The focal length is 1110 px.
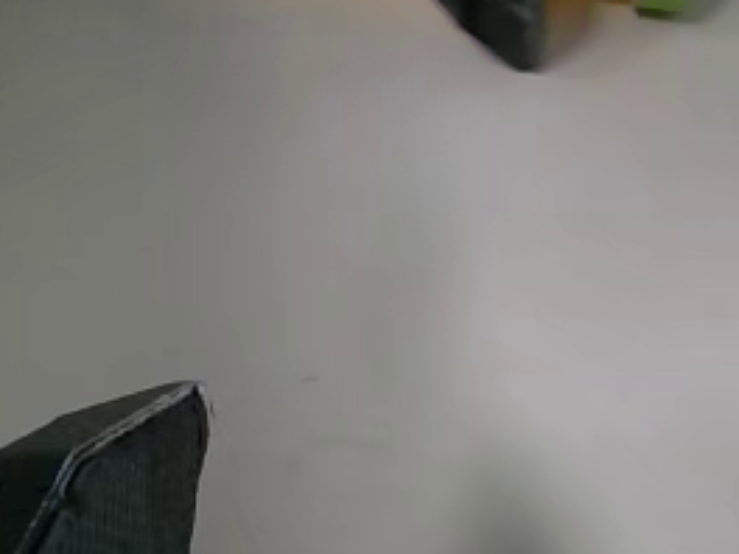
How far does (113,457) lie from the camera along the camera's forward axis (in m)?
0.08

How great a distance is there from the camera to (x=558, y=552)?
0.17 metres

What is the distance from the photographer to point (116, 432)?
8.2 cm

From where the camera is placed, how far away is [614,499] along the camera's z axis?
0.560 feet

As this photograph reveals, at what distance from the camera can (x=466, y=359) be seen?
19.0 centimetres

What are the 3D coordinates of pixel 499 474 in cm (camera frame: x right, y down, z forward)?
(2.1, 3.2, 17.5)

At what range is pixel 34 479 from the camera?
73 millimetres

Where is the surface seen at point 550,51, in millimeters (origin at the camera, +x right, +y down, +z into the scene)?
(40, -49, 243)

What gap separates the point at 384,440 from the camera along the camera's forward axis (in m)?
0.18

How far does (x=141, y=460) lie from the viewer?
0.279ft

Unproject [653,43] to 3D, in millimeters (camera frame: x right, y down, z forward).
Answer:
(65, -53, 249)

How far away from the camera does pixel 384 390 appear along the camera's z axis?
18.6 cm
